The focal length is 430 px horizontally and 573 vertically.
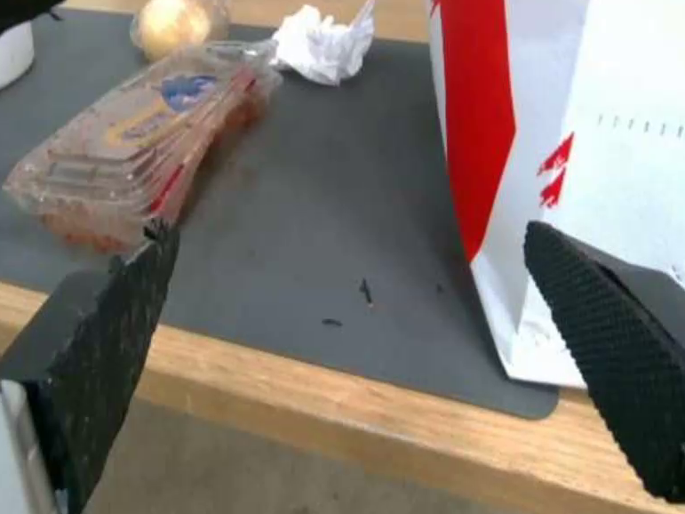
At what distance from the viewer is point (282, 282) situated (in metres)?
0.257

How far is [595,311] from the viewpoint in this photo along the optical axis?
0.100 meters

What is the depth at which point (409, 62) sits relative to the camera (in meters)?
0.478

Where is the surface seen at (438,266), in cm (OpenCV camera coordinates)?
(5.8, 0.4, 27.0)

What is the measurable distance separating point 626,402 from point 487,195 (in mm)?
125

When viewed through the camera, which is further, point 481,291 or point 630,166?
point 481,291

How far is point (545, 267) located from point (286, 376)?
135mm

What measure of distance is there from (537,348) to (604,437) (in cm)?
4.1

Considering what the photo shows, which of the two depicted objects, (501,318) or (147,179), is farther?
(147,179)

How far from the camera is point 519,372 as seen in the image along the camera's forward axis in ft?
0.701

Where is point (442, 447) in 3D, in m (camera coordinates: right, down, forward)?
(0.044, 0.064, 0.198)

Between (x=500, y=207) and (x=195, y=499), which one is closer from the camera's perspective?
(x=500, y=207)

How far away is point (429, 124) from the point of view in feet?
1.274

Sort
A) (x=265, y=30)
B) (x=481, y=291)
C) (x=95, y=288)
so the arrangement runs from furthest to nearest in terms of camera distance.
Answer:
(x=265, y=30)
(x=481, y=291)
(x=95, y=288)

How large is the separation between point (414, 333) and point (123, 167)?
7.60 inches

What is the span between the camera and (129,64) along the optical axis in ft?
1.467

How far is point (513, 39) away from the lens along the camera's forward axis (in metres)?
0.175

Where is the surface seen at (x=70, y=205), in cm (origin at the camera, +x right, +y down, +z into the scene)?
(-16.3, -2.3, 25.0)

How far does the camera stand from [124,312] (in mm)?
98

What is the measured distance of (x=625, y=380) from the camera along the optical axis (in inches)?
3.62

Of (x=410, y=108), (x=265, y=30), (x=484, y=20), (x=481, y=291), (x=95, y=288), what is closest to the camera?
(x=95, y=288)

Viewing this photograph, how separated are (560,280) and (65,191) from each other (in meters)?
0.271

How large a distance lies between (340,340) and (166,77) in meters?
0.234
